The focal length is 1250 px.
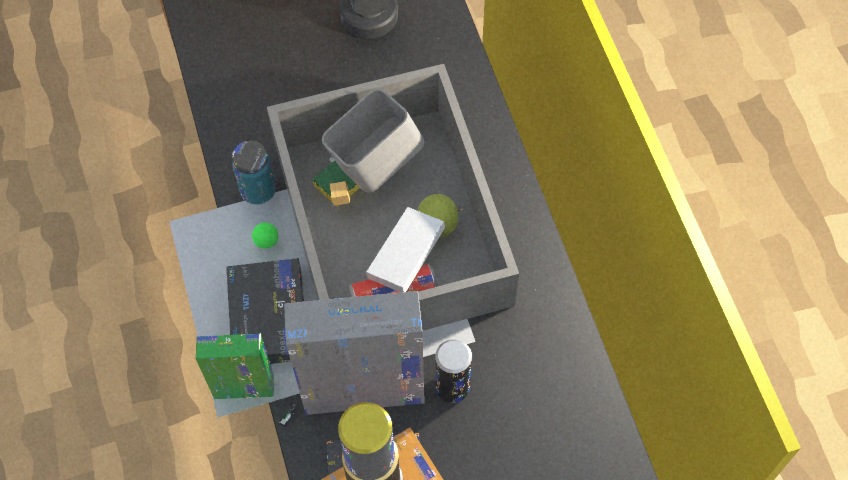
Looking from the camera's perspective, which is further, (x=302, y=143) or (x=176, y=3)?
(x=176, y=3)

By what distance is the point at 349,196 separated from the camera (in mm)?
2083

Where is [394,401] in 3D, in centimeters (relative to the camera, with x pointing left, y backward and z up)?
(4.5, -190.5, -24.5)

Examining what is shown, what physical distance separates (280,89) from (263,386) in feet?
1.873

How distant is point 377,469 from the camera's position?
1.587 meters

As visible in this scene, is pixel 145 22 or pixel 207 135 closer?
pixel 207 135

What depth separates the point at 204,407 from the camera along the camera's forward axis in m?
2.682

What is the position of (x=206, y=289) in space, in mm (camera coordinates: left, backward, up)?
(350, -2017, -80)

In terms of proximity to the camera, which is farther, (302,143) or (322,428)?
(302,143)

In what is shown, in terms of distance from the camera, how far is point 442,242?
204.9cm

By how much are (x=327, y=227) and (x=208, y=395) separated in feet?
2.576

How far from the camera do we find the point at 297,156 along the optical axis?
2.126 m

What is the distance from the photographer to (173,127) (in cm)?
300.5

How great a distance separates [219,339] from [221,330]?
0.192 metres

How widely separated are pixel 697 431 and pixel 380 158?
2.410ft

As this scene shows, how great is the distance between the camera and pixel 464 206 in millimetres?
2079

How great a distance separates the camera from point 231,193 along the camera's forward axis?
6.886 feet
